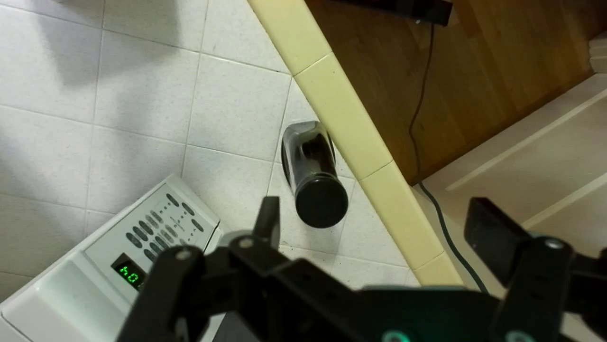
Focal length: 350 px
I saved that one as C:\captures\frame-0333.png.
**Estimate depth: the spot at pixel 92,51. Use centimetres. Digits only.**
39.0

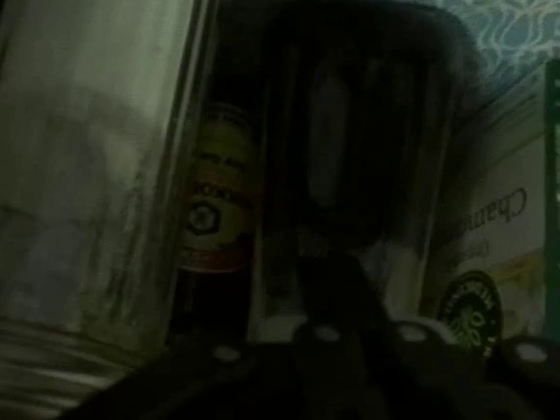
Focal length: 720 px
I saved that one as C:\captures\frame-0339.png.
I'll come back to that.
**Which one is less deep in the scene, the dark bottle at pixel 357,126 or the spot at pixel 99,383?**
spot at pixel 99,383

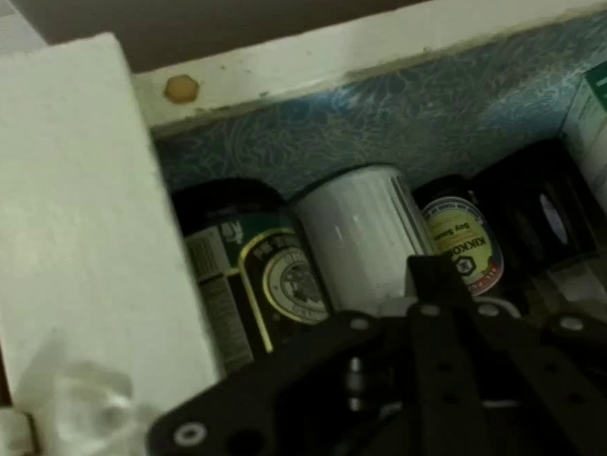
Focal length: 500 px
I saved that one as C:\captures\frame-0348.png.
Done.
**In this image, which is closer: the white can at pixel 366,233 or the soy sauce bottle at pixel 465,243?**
white can

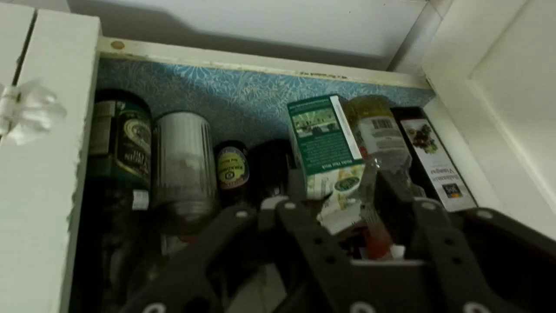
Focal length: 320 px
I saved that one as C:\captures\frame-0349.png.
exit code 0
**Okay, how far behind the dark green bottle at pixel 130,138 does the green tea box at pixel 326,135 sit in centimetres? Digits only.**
7.0

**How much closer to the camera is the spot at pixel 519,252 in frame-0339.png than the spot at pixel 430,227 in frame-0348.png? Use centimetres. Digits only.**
8.4

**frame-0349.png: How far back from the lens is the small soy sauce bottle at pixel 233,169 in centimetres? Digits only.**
42.4

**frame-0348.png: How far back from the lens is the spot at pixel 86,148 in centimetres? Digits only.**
14.0

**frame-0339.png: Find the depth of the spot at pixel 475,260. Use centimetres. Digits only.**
24.6

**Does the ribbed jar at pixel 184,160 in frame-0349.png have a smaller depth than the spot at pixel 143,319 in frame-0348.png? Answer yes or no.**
No

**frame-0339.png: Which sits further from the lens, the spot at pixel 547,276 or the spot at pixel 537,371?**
spot at pixel 547,276

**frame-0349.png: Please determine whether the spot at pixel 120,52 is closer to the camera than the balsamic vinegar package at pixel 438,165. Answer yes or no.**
Yes

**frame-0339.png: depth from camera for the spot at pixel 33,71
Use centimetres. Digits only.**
16.7

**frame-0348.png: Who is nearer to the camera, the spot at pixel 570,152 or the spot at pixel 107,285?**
spot at pixel 107,285

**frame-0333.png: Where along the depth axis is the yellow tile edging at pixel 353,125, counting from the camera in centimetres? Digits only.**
42.9

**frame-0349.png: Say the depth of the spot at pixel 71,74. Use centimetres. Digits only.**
24.5

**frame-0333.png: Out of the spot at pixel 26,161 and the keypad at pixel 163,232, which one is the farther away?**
spot at pixel 26,161

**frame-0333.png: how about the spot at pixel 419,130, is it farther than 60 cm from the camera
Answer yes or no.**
Yes

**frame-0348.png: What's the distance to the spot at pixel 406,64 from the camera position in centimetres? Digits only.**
18.5

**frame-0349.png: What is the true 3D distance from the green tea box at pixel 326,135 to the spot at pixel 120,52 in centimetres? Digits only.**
23.0

